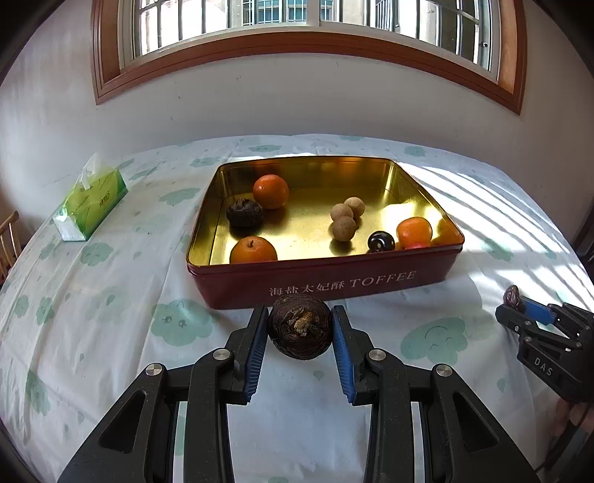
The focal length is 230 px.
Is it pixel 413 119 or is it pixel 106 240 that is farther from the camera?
pixel 413 119

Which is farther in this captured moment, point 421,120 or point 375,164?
point 421,120

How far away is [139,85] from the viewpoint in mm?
444

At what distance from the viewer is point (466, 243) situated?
233mm

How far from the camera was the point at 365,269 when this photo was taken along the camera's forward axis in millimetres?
160

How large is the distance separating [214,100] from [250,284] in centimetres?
62.0

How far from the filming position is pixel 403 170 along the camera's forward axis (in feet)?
0.843

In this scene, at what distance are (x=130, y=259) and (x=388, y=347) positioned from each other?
276 millimetres

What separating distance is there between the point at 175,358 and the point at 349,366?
0.138 metres

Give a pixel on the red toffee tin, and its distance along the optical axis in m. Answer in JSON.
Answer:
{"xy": [371, 286], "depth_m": 0.178}

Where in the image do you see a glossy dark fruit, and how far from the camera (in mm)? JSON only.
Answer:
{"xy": [381, 242], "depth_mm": 206}

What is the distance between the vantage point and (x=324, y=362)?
5.75 inches

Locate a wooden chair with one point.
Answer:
[9, 238]

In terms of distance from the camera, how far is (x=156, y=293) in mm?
183

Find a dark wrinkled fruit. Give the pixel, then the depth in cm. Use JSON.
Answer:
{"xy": [300, 331], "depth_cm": 9.8}

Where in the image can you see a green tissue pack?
[91, 197]

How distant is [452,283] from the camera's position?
0.192m

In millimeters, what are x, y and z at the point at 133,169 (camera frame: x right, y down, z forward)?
(-385, -191, 408)

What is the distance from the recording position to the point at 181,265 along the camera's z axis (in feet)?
0.677

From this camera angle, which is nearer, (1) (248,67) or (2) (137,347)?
(2) (137,347)

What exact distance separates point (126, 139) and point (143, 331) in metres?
0.786

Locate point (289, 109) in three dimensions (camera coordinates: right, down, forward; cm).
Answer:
(-2.6, -39.6, 54.8)
